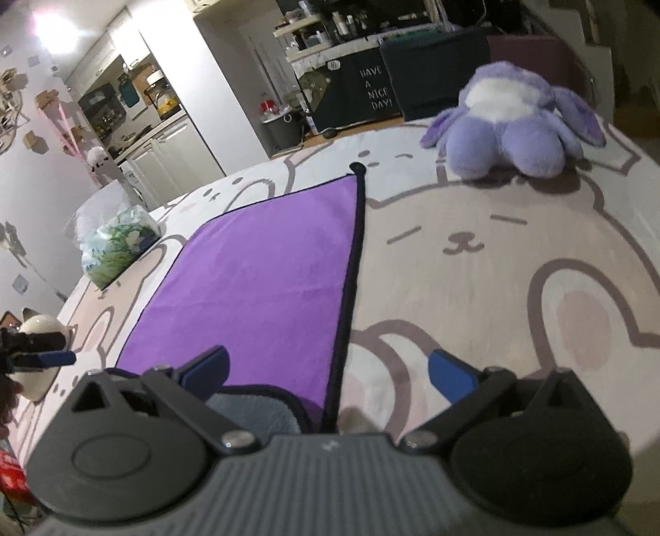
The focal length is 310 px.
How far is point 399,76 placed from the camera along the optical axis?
89.2cm

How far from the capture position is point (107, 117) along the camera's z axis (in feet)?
7.924

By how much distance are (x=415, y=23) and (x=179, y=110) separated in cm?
182.6

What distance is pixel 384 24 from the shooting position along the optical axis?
1.586 m

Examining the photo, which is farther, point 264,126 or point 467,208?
point 264,126

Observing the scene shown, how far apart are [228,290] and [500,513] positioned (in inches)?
12.53

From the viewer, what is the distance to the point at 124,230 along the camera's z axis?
1.604 ft

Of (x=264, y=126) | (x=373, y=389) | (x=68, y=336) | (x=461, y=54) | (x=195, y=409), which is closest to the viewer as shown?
(x=195, y=409)

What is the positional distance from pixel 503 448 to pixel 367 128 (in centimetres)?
209.9

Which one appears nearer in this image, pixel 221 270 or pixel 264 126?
pixel 221 270

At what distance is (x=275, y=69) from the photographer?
80.40 inches

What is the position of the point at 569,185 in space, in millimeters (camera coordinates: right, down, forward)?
(248, -88, 240)

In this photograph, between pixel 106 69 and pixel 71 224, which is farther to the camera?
pixel 106 69

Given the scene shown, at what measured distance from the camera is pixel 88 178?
0.920 metres

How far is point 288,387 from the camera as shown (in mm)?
209

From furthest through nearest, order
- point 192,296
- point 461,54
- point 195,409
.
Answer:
point 461,54, point 192,296, point 195,409

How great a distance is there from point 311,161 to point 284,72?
6.879 feet

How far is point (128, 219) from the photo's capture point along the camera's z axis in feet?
1.663

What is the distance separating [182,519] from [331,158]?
49.0 centimetres

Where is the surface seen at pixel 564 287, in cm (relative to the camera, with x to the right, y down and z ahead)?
(17.1, 1.2, 17.8)

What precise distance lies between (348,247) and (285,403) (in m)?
0.161

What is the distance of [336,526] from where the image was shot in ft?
0.111

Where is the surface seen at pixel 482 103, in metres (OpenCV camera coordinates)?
(0.174, -0.190, 0.286)
